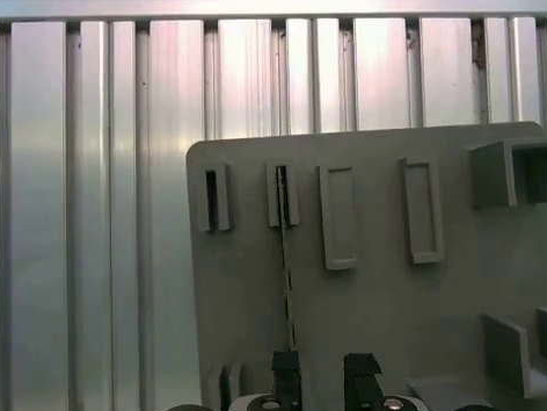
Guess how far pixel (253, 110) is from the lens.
Approx. 26.6 cm
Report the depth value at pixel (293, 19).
Approx. 26.7 cm
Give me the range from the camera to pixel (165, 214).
Approx. 26.5 cm
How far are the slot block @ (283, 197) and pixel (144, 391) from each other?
Approx. 13.6 cm
